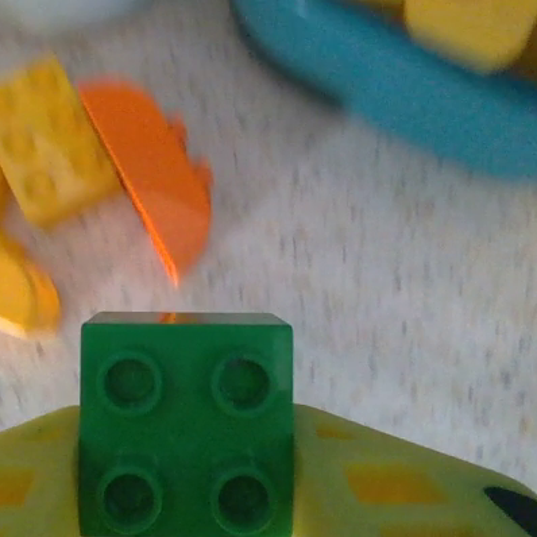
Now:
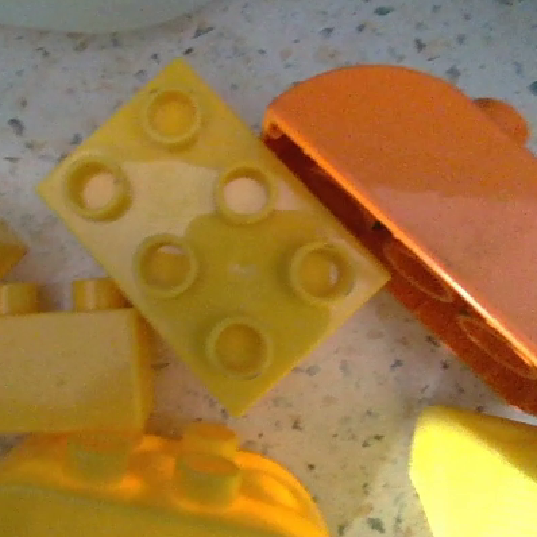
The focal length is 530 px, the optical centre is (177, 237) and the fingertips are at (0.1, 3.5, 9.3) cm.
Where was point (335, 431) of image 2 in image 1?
[88, 262]
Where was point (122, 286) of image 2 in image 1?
out of view
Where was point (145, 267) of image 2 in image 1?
[10, 144]
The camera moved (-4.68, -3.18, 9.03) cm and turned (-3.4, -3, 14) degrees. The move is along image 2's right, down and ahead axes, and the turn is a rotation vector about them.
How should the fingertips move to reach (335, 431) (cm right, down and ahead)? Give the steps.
Match in image 1: (88, 262)
Lens distortion: small
With the camera's turn undone = (88, 262) rotated by (3.4, 3, -14) degrees = (121, 248)
Shift in x = 121 - 335 = -214 px
Pixels from centre = 121 - 177 = -56 px
Depth = (focal length * move right - pixels from centre * move ahead) / shift = (530 * (-4.68) - (-56) * 9.03) / (-214) = (-2480.4 - (-505.68)) / (-214) = -1974.72 / (-214) = 9.2 cm
Right of the camera = (x - centre x) * depth / focal length = (335 - 177) * 9.2 / 530 = 2.7 cm
Down from the camera = (y - centre y) * depth / focal length = (431 - 237) * 9.2 / 530 = 3.4 cm
From the fingertips = (right, down, depth) - fingertips = (2.7, 3.4, 9.2) - (0.1, 3.5, 9.3) = (2.6, -0.1, -0.1) cm
Between the fingers? maybe
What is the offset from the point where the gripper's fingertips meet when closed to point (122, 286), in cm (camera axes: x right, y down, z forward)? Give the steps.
Match in image 1: out of view, so can't triangulate
Depth: about 8.1 cm
Right of the camera = (x - centre x) * depth / focal length = (122 - 177) * 8.1 / 530 = -0.8 cm
Down from the camera = (y - centre y) * depth / focal length = (286 - 237) * 8.1 / 530 = 0.7 cm
From the fingertips = (right, down, depth) - fingertips = (-0.8, 0.7, 8.1) - (0.1, 3.5, 9.3) = (-0.9, -2.8, -1.2) cm
Between the fingers? no
